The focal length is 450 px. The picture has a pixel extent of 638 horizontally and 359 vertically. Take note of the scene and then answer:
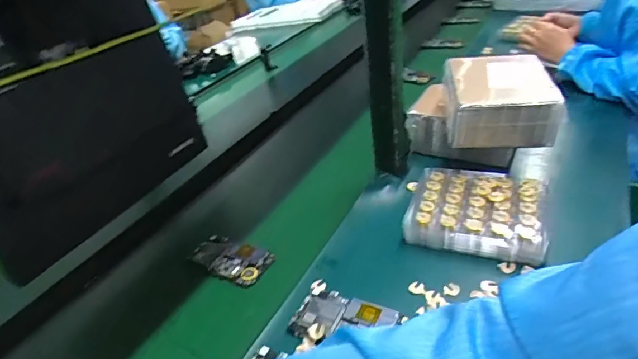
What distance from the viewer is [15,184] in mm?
547

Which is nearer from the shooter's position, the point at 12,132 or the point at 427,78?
the point at 12,132

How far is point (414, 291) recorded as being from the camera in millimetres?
543

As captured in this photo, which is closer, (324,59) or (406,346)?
(406,346)

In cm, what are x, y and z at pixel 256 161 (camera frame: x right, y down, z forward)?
(-16.9, -4.8, 121.1)

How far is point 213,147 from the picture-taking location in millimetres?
1382

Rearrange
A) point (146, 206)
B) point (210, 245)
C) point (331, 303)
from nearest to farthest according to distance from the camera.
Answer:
point (331, 303), point (210, 245), point (146, 206)

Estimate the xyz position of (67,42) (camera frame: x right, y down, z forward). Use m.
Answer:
(-0.323, -0.175, 0.574)

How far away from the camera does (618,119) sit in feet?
3.045

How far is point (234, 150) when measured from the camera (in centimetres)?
117.1

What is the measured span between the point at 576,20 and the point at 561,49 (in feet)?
0.275

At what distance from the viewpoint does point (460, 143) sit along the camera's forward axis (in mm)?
659

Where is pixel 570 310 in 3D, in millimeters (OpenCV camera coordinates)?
(137, 71, 243)

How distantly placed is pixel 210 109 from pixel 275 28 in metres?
0.705

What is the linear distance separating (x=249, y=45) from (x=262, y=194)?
1.069 metres

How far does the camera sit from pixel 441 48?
1.409 meters

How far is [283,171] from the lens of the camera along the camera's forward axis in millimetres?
1243

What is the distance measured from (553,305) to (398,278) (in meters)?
0.343

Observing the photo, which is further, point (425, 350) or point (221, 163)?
point (221, 163)

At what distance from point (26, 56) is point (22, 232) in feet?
0.715

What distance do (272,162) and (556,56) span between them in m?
0.765

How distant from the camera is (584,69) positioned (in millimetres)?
931

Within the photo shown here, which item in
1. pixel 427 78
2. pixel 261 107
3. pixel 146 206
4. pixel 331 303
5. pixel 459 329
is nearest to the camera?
pixel 459 329
